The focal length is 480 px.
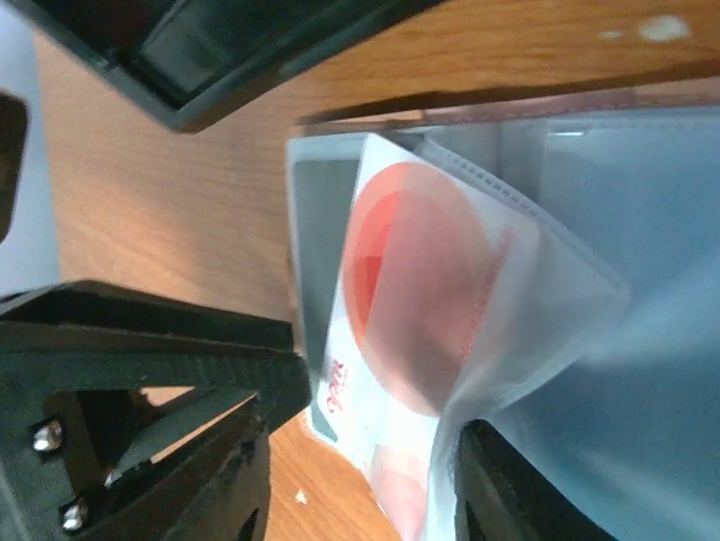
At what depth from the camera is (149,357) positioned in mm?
116

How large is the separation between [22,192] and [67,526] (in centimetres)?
50.5

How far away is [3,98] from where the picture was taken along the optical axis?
0.127m

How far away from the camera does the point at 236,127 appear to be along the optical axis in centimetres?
18.0

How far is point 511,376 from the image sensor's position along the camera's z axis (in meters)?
0.092

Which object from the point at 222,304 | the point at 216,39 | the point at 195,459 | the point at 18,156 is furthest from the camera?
the point at 222,304

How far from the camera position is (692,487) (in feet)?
0.260

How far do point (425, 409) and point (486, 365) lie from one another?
0.80 inches

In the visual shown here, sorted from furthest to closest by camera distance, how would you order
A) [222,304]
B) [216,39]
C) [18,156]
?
[222,304] → [18,156] → [216,39]

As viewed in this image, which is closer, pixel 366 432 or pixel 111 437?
pixel 366 432

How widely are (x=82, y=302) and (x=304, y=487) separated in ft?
0.343

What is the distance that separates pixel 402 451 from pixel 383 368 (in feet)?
0.065

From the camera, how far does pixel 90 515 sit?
0.118 metres

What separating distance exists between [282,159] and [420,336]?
0.278 ft

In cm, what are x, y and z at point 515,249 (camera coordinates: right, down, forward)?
(2.9, -0.4, 8.8)

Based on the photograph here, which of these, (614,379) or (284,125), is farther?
(284,125)

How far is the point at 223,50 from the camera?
4.27 inches

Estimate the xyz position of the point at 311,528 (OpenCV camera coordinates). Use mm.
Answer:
(-19, 100, 183)

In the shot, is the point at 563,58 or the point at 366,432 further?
the point at 366,432

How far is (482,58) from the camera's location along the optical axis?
10.0cm

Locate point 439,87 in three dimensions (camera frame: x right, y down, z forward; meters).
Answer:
(0.018, -0.042, 0.109)

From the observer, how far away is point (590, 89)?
0.085 m

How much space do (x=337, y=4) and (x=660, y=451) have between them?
0.313ft
